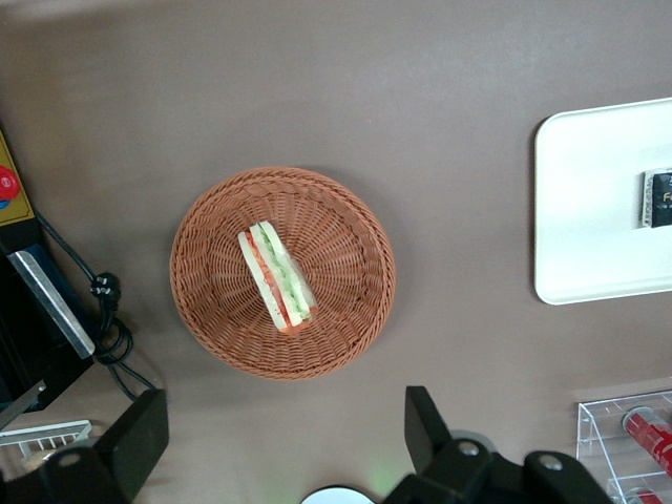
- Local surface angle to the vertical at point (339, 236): 88°
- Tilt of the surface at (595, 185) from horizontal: 1°
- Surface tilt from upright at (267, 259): 48°
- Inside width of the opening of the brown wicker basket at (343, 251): 10.9 inches
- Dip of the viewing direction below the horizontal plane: 74°
